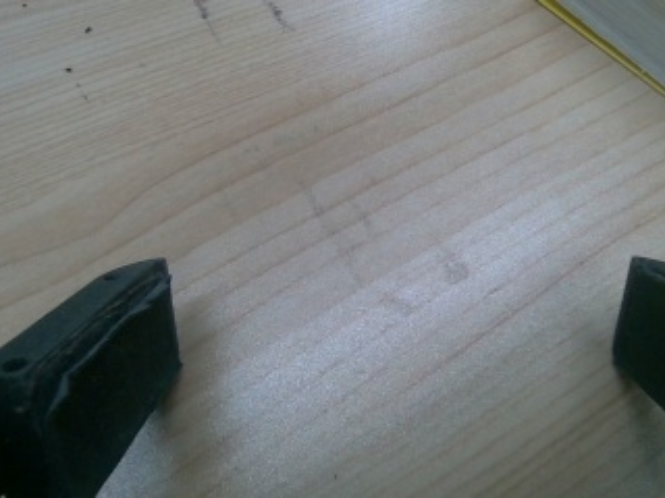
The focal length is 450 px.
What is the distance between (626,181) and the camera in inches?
4.54

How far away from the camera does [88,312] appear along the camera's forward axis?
0.223 ft

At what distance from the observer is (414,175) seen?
0.12m

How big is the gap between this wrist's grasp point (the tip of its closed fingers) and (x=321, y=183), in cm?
3.0

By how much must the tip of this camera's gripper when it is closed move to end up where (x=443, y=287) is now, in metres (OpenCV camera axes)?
(0.013, 0.001, -0.009)

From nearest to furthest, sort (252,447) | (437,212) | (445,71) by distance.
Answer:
1. (252,447)
2. (437,212)
3. (445,71)

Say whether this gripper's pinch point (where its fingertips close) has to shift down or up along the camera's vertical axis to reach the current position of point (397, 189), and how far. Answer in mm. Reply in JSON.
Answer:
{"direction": "up", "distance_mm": 23}

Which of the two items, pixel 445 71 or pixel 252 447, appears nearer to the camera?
pixel 252 447

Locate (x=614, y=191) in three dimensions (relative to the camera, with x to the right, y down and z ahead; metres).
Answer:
(0.073, -0.015, 0.114)

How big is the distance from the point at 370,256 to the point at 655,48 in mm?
102

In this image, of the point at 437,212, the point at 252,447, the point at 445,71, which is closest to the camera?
the point at 252,447

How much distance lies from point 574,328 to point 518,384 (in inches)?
0.75

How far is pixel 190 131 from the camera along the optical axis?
0.13 metres

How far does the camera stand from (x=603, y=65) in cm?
13.2

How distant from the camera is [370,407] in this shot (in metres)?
0.09

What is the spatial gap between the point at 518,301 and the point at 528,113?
5.7 cm

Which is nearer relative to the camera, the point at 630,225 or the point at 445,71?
the point at 630,225

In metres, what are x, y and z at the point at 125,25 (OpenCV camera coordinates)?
(-0.066, -0.071, 0.145)

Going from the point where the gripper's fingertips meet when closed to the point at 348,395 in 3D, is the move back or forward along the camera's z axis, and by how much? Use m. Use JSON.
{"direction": "back", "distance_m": 0.018}

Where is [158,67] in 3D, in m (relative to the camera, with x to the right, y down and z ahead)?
(-0.052, -0.055, 0.137)

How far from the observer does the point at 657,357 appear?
7.4 centimetres

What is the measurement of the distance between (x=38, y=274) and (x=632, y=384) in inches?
5.41

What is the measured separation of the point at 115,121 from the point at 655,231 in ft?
0.48

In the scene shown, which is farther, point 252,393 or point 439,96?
point 439,96

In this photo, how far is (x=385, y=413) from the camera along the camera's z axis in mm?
93

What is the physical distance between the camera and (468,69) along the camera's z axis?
0.13m
